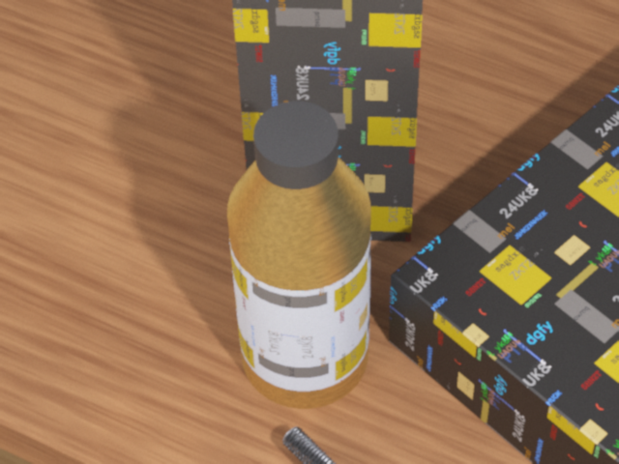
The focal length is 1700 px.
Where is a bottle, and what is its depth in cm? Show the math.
Position in the image: (301, 261)
Opposite edges: (231, 255), (369, 255)
Span in the image = 369 - 231 = 138 px
True span ~ 5.2 cm
Depth = focal length * true span / span in the image = 1700 * 5.2 / 138 = 64.1 cm
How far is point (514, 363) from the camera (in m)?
0.66
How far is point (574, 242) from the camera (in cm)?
69.1
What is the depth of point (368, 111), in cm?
68.3
